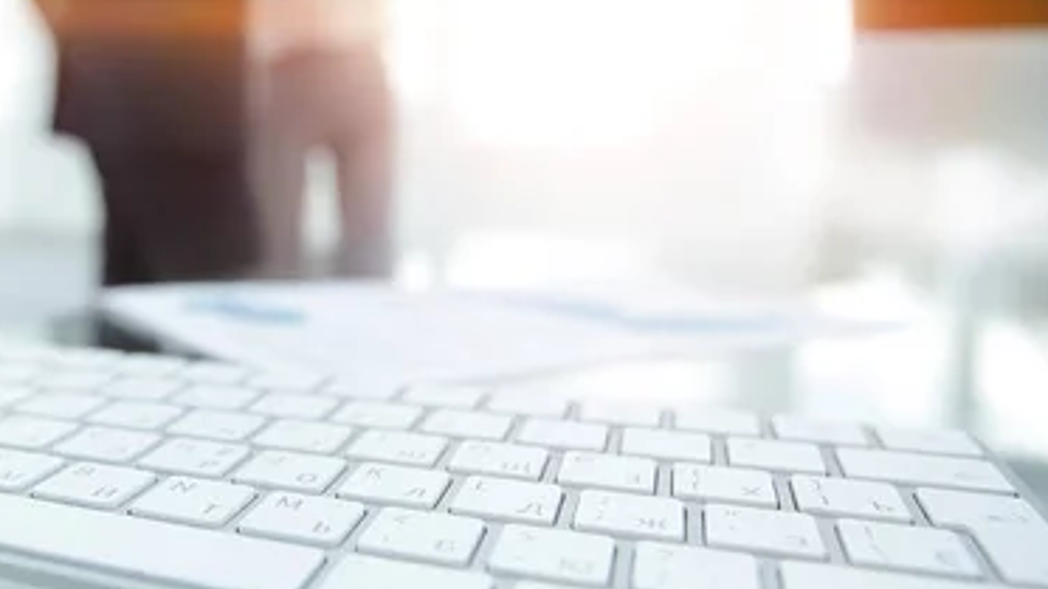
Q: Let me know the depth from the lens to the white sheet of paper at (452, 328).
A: approximately 0.44m
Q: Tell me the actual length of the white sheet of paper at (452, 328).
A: approximately 0.24m
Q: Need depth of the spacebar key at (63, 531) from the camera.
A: approximately 0.24m
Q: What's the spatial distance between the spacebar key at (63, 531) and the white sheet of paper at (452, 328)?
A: approximately 0.22m
